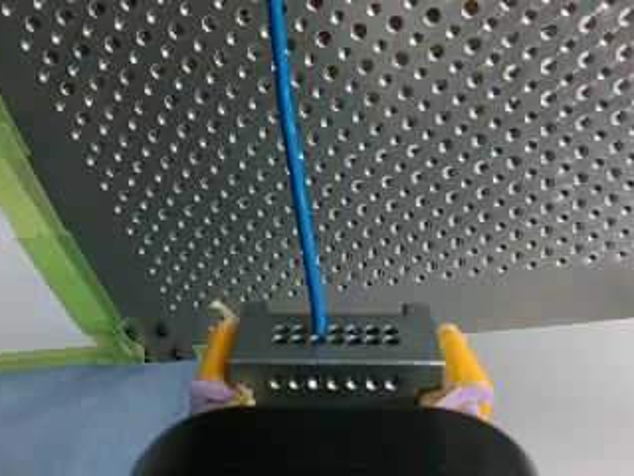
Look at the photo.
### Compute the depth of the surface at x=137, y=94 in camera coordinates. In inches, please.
14.1 inches.

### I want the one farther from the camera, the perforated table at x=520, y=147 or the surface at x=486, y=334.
The surface at x=486, y=334.

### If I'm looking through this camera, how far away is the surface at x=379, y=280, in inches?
17.0 inches.

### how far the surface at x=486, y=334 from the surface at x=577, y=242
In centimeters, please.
10.9 centimeters.

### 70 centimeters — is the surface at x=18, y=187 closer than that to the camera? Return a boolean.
True

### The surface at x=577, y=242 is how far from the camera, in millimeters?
393 millimeters.

